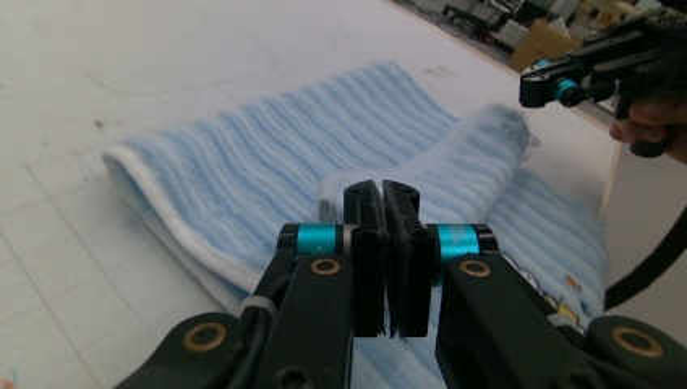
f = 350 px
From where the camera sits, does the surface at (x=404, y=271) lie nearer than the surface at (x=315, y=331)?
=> No.
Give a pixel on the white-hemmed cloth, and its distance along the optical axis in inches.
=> (x=284, y=138), 9 inches
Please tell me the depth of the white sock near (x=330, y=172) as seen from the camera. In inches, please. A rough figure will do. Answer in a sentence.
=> I can't spot any white sock.
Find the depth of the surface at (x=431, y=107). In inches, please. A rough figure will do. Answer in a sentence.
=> Looking through the camera, the surface at (x=431, y=107) is about 13 inches away.
